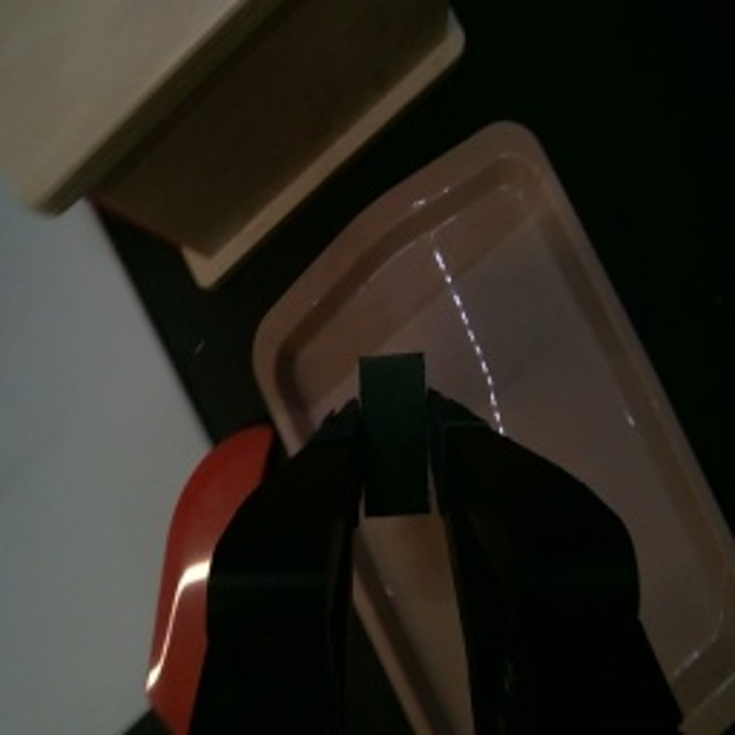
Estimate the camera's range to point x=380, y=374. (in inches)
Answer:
5.3
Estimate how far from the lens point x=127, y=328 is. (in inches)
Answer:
8.4
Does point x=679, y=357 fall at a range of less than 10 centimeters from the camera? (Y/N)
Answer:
N
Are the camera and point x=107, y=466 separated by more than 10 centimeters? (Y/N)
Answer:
Y
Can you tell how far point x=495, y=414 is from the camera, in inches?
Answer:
7.8
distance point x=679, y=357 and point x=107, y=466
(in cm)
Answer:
26.3
